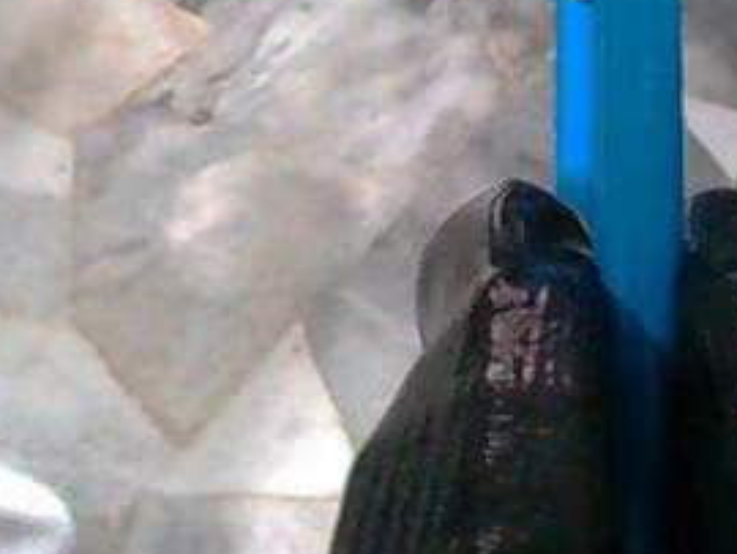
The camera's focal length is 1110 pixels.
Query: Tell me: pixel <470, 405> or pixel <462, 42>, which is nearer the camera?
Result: Pixel <470, 405>
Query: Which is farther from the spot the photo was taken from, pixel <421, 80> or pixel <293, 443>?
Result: Pixel <421, 80>
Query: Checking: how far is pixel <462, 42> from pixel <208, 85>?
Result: 0.263 m
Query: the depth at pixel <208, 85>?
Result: 1.111 m
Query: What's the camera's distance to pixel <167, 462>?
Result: 0.887 m
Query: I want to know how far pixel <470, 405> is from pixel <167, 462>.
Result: 0.847 m
